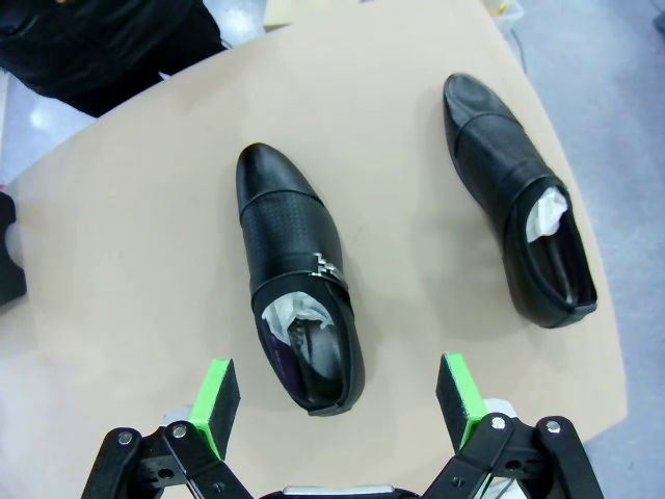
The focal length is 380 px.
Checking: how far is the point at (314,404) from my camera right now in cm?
28.6cm
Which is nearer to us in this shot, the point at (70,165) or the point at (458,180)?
the point at (458,180)
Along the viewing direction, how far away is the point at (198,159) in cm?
41.0cm
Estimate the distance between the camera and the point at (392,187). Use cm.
38.3cm
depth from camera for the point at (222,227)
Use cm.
40.1cm
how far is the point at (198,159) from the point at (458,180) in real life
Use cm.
29.2cm
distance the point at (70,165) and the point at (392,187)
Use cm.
44.3cm
